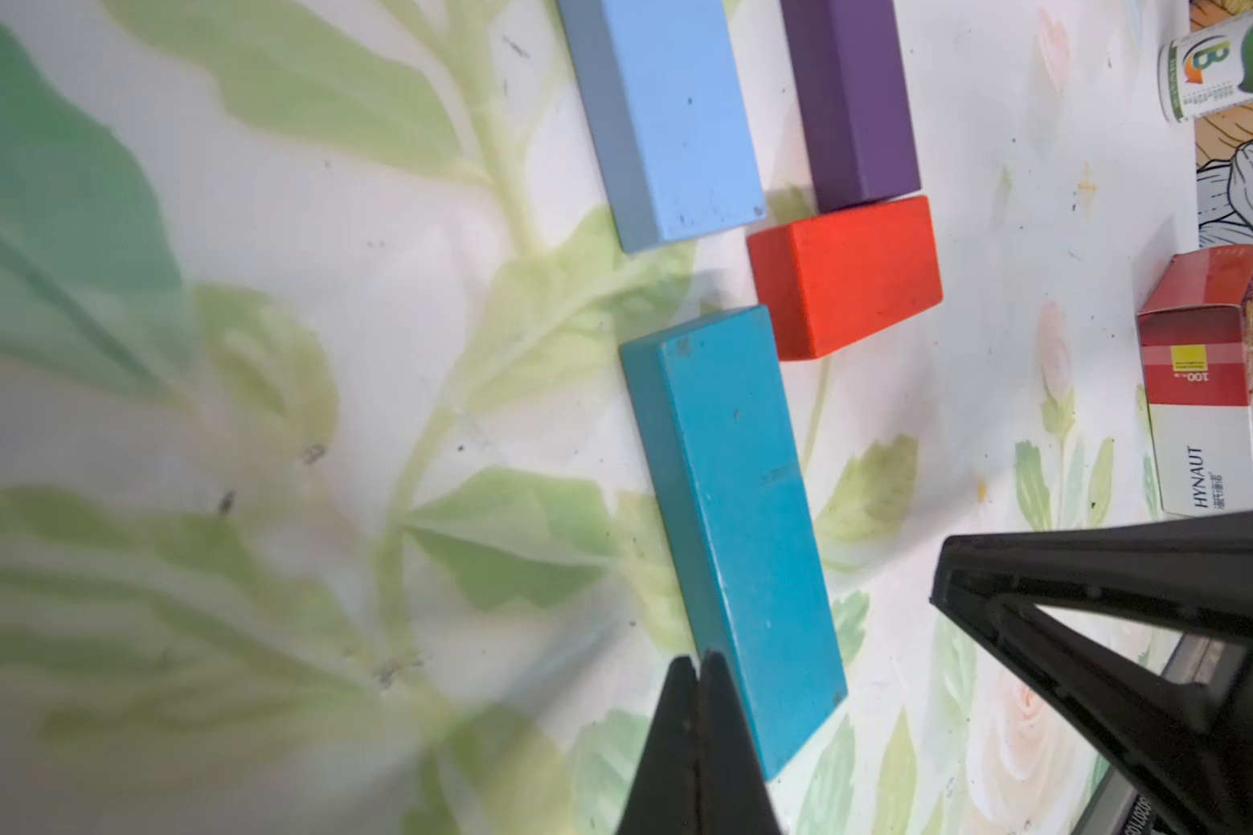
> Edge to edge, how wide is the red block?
29 millimeters.
